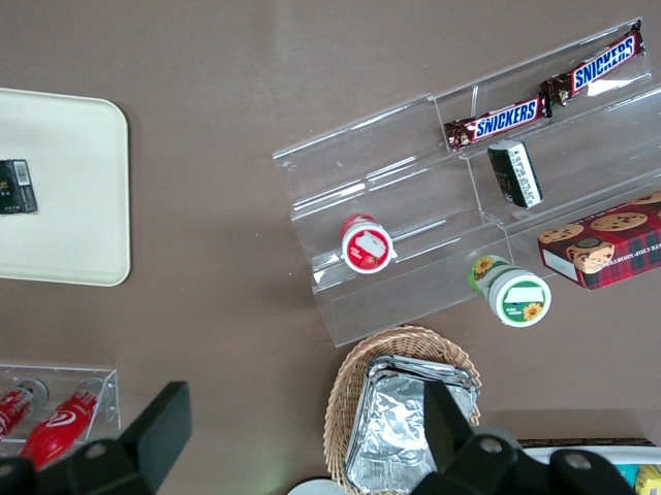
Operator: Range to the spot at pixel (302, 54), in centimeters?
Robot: 53.2
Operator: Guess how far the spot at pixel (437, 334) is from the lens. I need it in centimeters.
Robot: 61.6
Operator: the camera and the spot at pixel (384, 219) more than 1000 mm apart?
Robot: no
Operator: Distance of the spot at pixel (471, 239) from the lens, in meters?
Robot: 0.573
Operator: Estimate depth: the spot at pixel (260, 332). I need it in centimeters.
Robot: 62.6
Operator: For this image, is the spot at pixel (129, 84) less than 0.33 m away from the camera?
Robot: no
